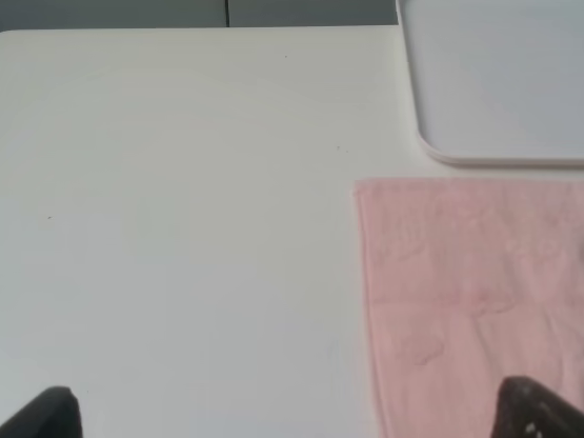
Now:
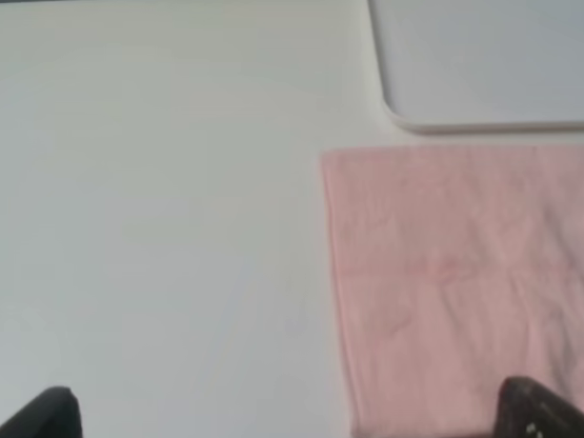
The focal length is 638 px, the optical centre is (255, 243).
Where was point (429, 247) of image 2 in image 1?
[463, 279]
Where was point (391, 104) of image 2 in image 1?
[427, 137]
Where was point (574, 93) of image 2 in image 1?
out of view
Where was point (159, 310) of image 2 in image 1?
[192, 329]
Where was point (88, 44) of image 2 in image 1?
[132, 70]
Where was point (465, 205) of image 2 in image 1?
[499, 239]
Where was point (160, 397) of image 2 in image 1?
[191, 415]
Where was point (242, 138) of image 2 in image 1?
[278, 165]
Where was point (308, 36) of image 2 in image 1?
[346, 68]
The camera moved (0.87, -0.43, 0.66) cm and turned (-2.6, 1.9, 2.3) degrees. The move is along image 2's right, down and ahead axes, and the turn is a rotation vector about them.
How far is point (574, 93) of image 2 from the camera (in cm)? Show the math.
In image 1: out of view, so can't triangulate
Estimated depth ≈ 53.7 cm
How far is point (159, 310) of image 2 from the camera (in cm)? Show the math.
In image 1: (192, 329)
Lens distortion: small
Corrected for the turn = (192, 329) rotated by (2.6, -1.9, -2.3) degrees = (174, 303)
Parallax in x = 174 - 159 = 15 px
Pixels from centre = 174 - 255 = -81 px
Depth = (focal length × move right - pixels from centre × move ahead) / parallax = (638 × 0.87 - (-81) × 0.66) / 15 = (555.06 - (-53.46)) / 15 = 608.52 / 15 = 40.6 cm
